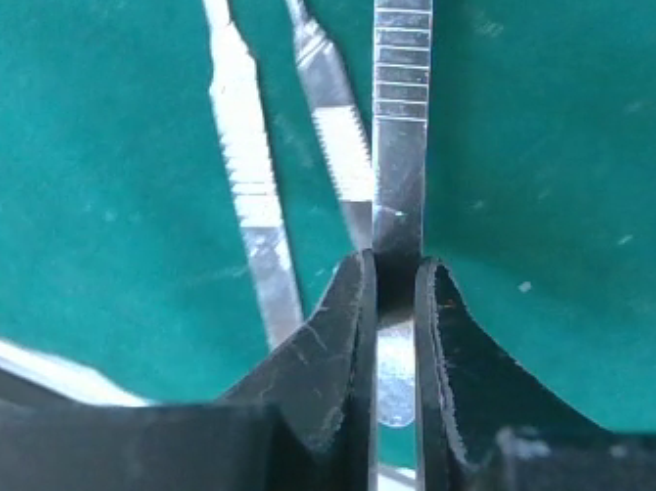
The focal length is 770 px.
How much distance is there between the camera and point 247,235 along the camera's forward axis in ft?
0.564

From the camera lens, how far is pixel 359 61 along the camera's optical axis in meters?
0.135

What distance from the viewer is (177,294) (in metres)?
0.193

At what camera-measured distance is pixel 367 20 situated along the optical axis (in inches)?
5.09

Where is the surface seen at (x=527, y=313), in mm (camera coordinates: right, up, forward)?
(41, -14, 157)

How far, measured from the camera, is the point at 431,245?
0.155m

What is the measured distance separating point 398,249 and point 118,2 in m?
0.070

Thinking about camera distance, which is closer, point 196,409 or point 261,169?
point 196,409

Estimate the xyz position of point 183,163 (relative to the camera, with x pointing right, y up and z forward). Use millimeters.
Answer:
(-30, 17, 165)

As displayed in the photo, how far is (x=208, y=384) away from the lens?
212 mm

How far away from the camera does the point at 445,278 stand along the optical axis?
0.129 metres

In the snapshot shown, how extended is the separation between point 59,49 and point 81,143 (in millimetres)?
23

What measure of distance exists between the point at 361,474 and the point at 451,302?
50 mm

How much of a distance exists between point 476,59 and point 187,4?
0.177ft

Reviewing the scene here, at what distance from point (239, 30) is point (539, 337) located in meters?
0.087

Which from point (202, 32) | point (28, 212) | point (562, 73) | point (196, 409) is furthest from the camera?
point (28, 212)

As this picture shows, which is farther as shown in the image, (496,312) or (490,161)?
(496,312)

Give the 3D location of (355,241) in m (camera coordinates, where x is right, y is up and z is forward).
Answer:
(0.006, 0.001, 0.163)

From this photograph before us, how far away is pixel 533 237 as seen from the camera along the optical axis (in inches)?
5.70

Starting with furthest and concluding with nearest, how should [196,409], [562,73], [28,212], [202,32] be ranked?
[28,212], [202,32], [562,73], [196,409]

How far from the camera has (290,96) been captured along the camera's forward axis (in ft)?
0.475

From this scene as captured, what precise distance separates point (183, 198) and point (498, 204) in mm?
70

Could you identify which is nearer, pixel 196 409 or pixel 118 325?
pixel 196 409
